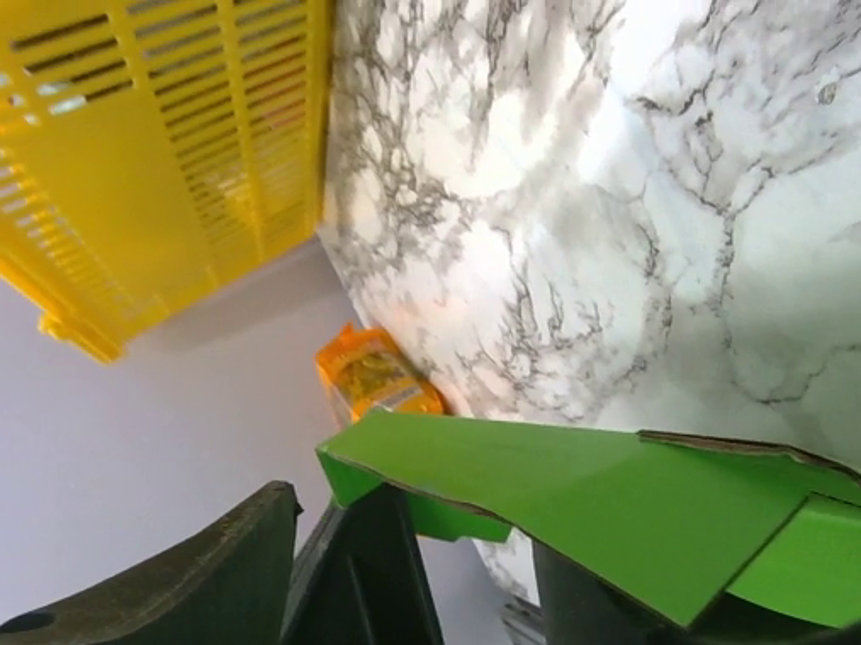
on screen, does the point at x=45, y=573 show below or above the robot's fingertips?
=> Below.
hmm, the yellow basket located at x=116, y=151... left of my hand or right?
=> Left.
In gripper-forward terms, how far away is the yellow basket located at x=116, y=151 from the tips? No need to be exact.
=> 0.27 m.
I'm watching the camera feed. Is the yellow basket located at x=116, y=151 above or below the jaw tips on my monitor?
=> Above.
